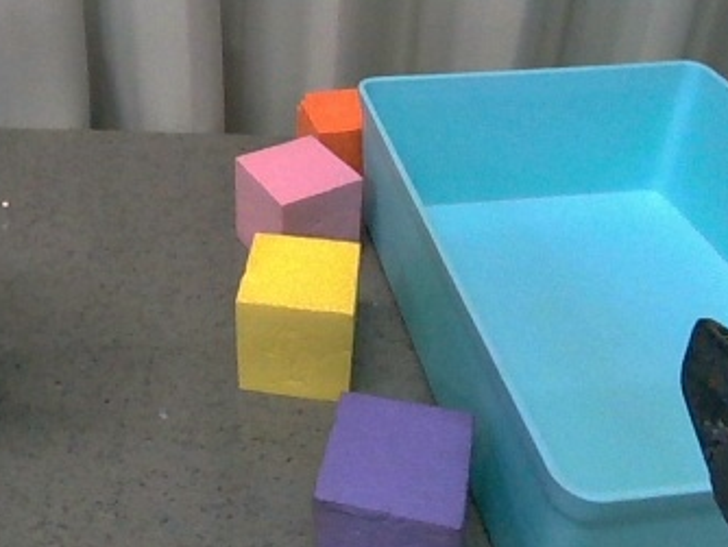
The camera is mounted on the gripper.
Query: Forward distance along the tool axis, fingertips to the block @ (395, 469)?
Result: 160 millimetres forward.
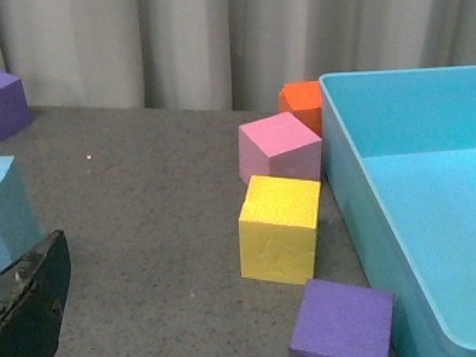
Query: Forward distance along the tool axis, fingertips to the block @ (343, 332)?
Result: 158 millimetres forward.
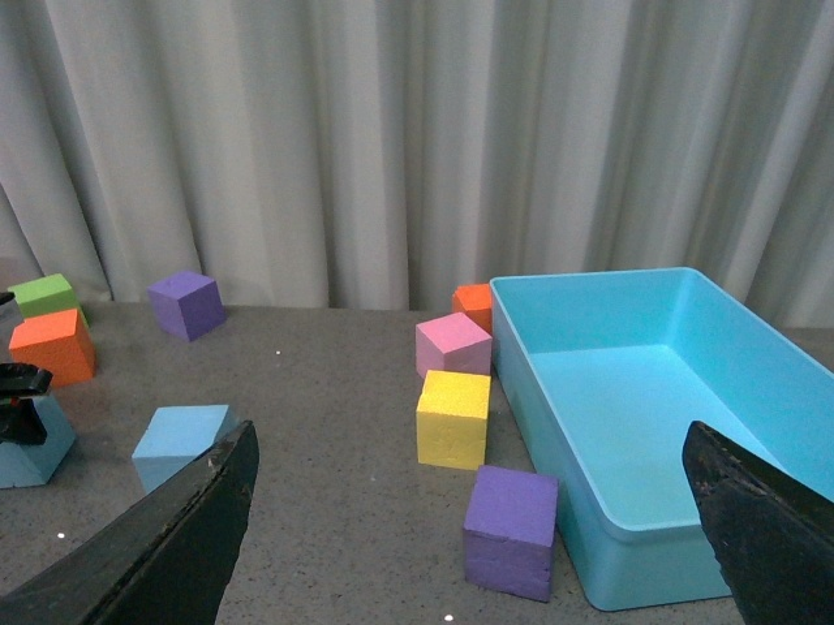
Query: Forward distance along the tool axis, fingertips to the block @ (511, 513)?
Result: 158 millimetres forward.
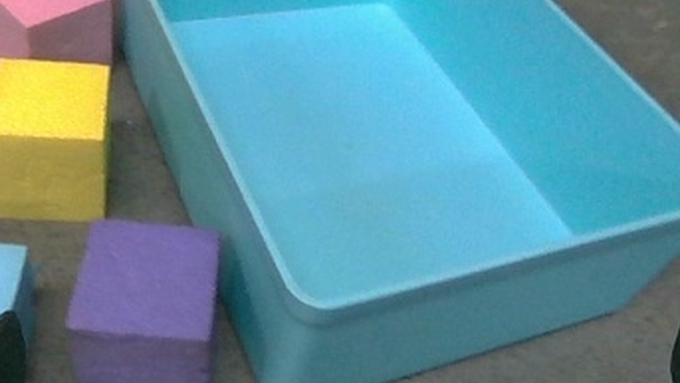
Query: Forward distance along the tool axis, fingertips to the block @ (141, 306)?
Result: 170 millimetres forward.
